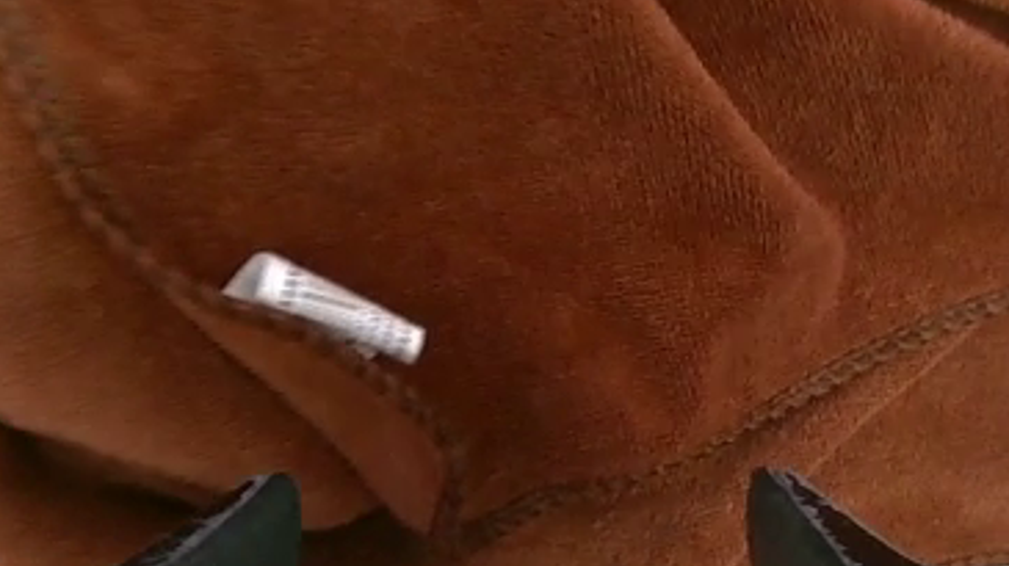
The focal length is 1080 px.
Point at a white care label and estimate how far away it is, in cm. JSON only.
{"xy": [269, 283], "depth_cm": 15.0}
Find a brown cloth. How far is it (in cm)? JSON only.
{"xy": [717, 23], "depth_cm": 16.5}
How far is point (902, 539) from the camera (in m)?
0.220
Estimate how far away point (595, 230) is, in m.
0.173
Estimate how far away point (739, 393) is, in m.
0.191
